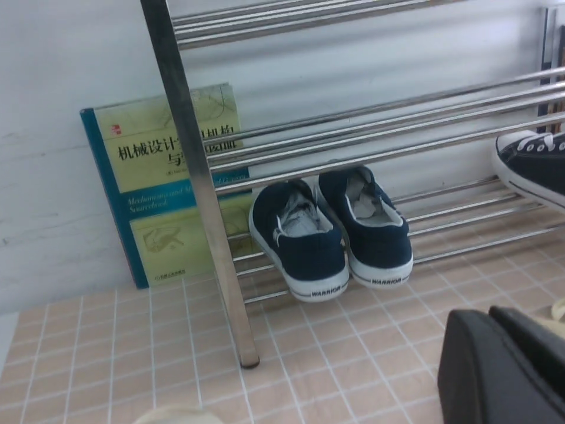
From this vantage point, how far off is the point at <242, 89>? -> approximately 28.9 in
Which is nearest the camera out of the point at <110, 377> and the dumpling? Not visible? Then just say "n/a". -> n/a
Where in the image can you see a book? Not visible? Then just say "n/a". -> <155, 188>
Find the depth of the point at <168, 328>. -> approximately 27.0 in
